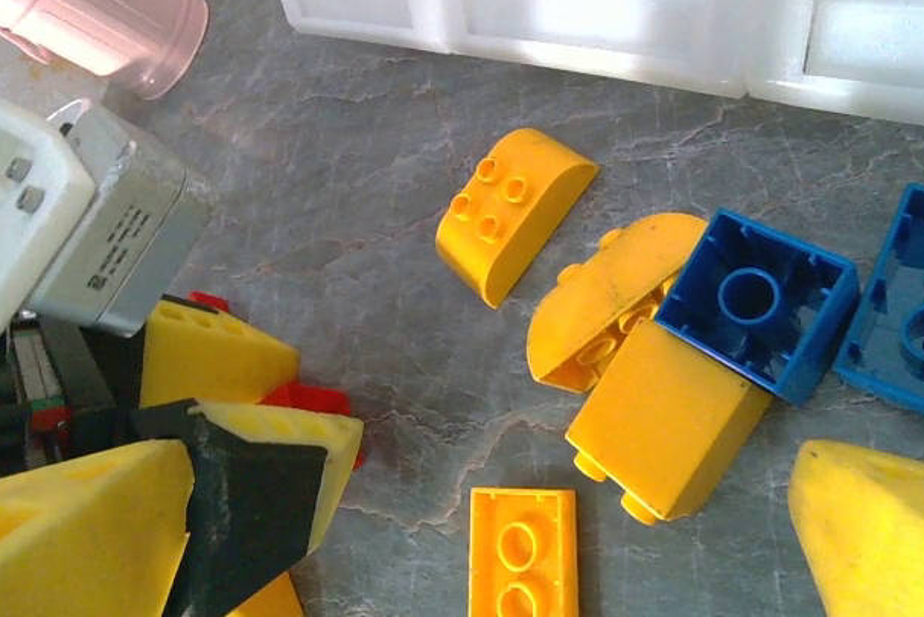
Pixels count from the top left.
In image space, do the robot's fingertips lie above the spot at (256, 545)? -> Yes
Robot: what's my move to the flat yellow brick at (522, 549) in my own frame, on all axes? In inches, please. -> Right by 0.4 inches, then down by 3.4 inches, then forward by 2.0 inches
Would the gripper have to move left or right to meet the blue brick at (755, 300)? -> Right
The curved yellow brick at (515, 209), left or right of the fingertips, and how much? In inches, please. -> Right by 0.3 inches
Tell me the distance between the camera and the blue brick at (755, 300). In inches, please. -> About 5.5 inches
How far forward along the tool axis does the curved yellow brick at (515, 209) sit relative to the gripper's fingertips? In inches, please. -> About 4.8 inches
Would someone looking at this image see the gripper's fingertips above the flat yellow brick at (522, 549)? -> Yes
